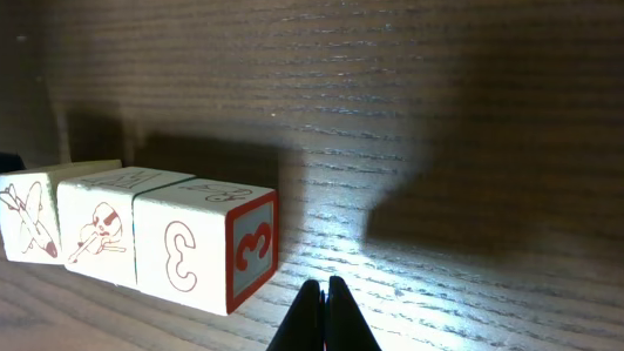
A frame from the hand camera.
20 centimetres — is the spot at (320,73) closer than that to the camera? Yes.
depth of the spot at (530,150)
A rough figure will do. Don't use digits. Nine centimetres.
closest to cam between the spot at (488,20) and the spot at (307,116)? The spot at (488,20).
